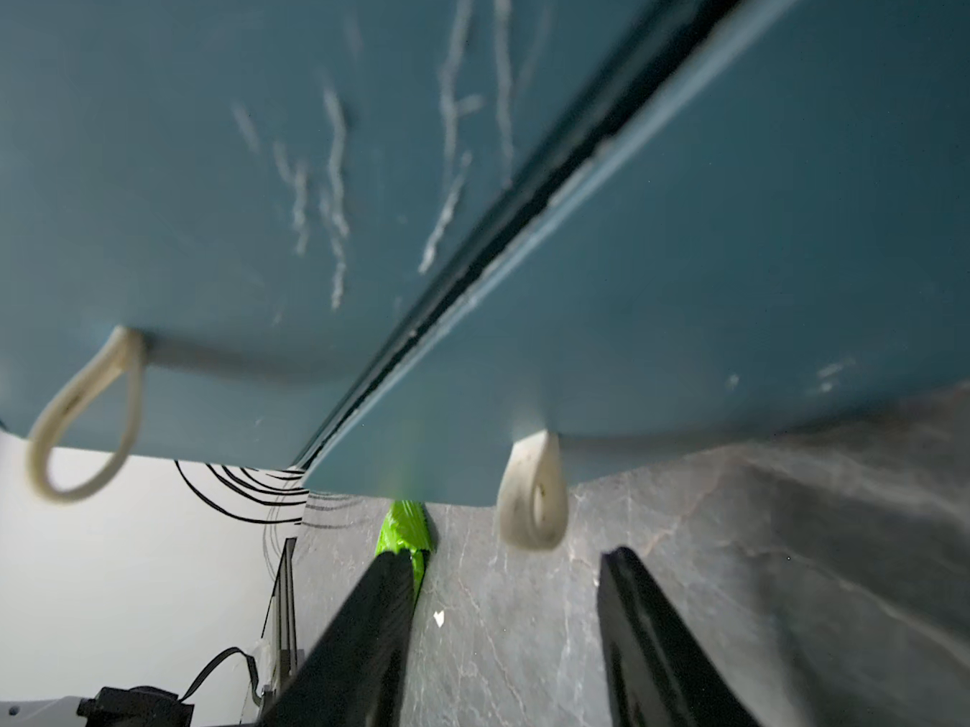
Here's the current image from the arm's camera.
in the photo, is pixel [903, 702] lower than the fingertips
yes
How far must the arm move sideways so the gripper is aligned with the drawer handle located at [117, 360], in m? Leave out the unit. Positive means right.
-0.053
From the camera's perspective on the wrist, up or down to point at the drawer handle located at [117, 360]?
up
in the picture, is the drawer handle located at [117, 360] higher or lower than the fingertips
higher
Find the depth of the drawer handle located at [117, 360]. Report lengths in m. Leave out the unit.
0.066
